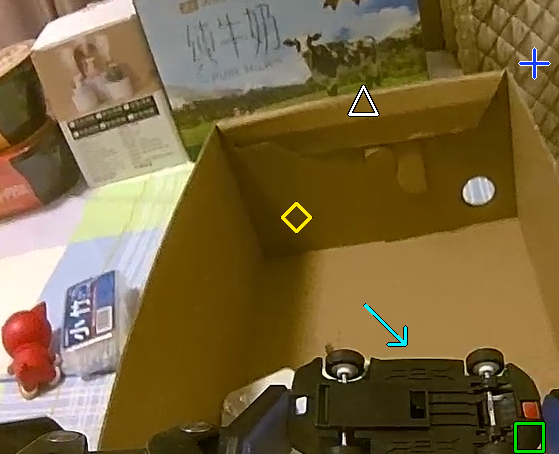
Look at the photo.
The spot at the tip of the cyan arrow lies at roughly 38.3 centimetres from the camera.
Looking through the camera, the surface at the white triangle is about 39.5 centimetres away.
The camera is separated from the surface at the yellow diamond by 46.0 centimetres.
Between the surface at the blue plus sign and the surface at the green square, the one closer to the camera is the surface at the green square.
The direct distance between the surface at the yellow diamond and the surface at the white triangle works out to 10.9 centimetres.
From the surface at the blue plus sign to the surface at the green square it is 62.2 centimetres.
